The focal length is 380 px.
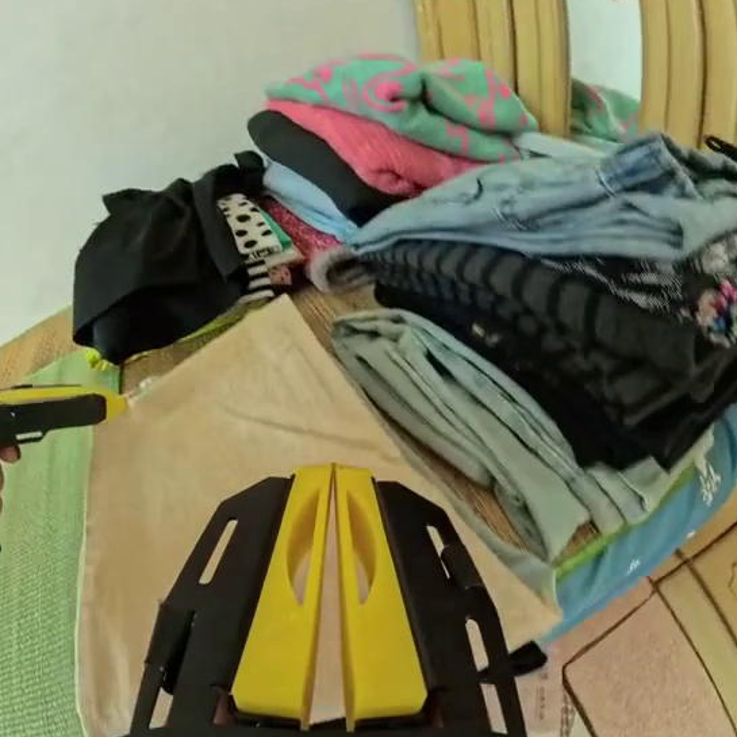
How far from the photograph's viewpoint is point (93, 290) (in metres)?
0.426

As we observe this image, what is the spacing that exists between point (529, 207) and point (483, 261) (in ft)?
0.194

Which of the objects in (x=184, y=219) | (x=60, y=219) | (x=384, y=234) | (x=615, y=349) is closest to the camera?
(x=615, y=349)

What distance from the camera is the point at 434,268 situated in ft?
1.069

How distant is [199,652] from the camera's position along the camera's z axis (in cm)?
5.0

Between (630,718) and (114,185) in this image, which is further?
(114,185)

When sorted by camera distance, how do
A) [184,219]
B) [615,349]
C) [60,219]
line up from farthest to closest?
[60,219]
[184,219]
[615,349]

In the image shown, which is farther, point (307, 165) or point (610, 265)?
point (307, 165)

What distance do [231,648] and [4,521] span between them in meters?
0.636

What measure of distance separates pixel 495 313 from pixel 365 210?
30.2cm

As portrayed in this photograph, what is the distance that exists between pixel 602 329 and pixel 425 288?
0.204 meters

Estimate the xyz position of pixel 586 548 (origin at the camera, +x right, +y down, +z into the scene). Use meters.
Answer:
(0.187, 0.135, 0.264)

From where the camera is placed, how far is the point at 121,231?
0.480 m

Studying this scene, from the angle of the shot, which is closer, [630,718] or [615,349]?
[615,349]

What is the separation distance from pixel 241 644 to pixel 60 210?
1.099 metres

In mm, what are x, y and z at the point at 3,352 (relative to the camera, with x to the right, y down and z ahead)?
(-1027, -135, 789)

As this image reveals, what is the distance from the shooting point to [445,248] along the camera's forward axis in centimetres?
32.1

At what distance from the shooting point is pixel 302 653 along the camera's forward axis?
0.054 meters

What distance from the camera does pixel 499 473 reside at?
0.291 metres

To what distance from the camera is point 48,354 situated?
2.431ft

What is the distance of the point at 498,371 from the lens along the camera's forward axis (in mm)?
340

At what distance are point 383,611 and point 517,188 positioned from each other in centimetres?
27.6

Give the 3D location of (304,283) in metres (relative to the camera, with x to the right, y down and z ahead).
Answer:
(-0.100, -0.141, 0.619)
